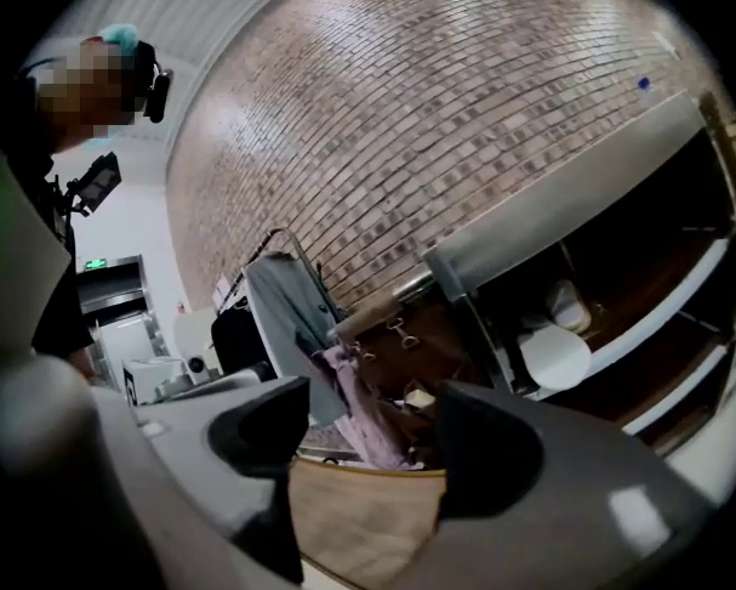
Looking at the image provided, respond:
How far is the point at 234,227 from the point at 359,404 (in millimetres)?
1450

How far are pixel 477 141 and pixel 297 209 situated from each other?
88.4cm

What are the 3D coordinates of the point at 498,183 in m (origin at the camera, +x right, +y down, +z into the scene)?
(0.477, -0.404, 0.516)

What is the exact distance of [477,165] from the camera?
530 mm

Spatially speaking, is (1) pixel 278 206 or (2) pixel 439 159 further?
(1) pixel 278 206

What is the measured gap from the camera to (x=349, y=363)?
585 mm

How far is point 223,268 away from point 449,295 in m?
1.772

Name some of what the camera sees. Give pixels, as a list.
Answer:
- slipper (554, 357)

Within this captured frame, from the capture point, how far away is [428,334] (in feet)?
1.001

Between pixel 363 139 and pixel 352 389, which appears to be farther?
pixel 363 139

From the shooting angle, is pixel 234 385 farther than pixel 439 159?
No

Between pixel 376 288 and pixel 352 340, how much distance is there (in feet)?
1.536

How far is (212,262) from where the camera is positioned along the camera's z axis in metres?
1.436

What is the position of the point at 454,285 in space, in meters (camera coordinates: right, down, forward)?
(0.120, -0.012, 0.240)

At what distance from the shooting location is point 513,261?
0.643ft

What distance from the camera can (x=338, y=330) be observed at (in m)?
0.367

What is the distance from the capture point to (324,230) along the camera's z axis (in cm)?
84.8

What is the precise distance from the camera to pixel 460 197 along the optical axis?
0.587m
